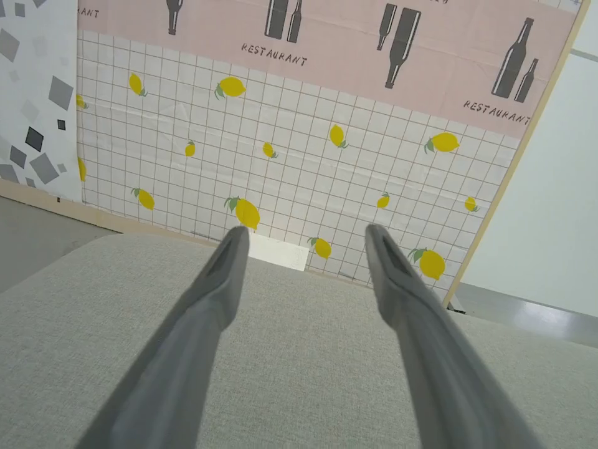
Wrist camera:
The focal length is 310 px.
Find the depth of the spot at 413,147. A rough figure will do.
827 millimetres.

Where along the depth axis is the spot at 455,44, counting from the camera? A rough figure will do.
727 millimetres.

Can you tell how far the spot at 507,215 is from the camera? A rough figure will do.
1044 millimetres.

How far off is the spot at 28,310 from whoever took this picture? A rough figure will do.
288 millimetres.

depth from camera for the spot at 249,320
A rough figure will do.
331 millimetres.

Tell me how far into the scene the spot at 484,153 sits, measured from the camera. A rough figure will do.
810 millimetres.

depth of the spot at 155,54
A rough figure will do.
813 millimetres.

